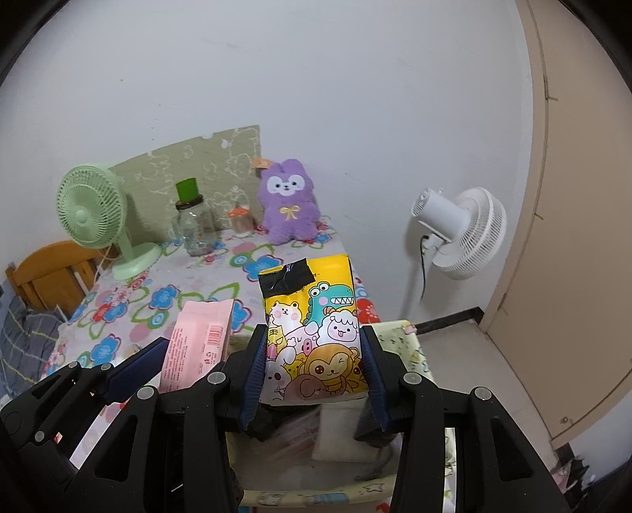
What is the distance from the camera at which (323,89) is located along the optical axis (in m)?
0.503

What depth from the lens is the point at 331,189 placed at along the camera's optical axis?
2.189 feet

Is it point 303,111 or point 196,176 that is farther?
point 196,176

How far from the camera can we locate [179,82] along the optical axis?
1.360 ft

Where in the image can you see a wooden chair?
(51,272)

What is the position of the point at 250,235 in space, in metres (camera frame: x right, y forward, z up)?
(-0.167, 0.620, 0.092)

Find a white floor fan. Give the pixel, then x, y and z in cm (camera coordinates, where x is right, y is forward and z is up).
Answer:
(462, 233), at (40.5, 56.9, 10.2)

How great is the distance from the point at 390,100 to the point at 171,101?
0.597m

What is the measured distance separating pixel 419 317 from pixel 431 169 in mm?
687

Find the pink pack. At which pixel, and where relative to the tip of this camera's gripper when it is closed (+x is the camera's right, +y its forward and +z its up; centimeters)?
(198, 343), offset (-6.8, -0.4, -0.6)

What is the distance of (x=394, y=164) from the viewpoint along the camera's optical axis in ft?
2.123

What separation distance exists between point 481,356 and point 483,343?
9.1 centimetres

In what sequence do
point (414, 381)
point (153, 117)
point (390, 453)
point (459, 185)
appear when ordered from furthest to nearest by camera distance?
point (459, 185)
point (153, 117)
point (390, 453)
point (414, 381)

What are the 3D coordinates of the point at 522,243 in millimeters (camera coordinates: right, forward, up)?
(914, 772, 121)

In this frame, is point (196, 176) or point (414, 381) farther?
point (196, 176)

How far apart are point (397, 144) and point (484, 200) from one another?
0.294 meters

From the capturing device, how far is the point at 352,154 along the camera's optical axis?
61.6 cm

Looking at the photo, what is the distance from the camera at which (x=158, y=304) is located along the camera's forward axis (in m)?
0.414

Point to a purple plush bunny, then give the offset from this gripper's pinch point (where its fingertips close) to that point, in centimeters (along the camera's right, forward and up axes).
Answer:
[290, 201], offset (-5.4, 41.4, 19.5)

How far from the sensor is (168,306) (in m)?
0.405

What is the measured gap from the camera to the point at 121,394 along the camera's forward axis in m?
0.085

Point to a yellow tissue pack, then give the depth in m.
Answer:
[312, 336], 0.104 m
